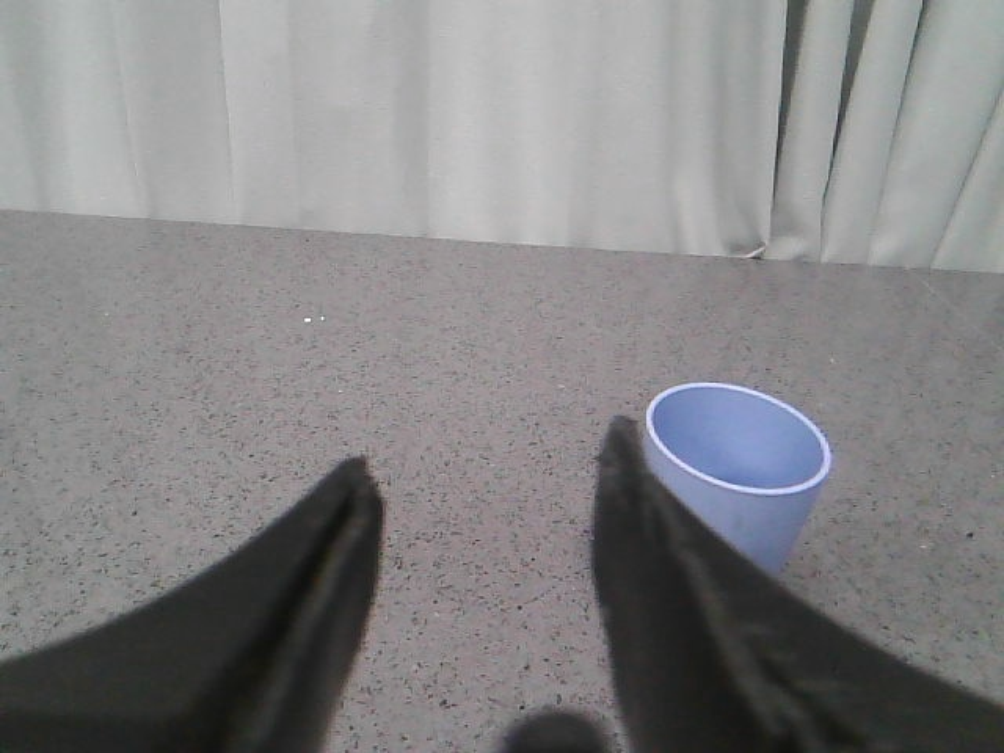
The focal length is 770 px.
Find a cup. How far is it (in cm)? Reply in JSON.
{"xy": [730, 447], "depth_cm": 38.1}
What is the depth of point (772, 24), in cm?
66.2
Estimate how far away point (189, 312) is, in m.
0.608
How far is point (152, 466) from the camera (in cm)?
45.0
